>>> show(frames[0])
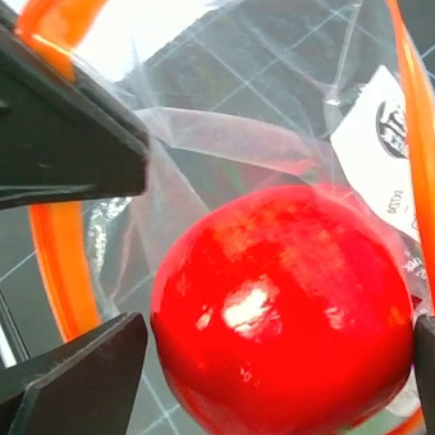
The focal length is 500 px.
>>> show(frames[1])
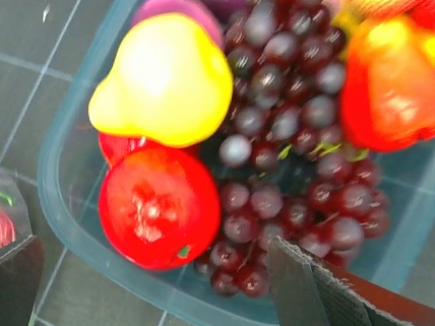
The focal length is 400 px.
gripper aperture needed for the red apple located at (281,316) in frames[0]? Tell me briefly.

About 6.7 centimetres.

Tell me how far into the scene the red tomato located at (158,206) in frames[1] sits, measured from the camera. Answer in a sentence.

I'd say 23.4 centimetres.

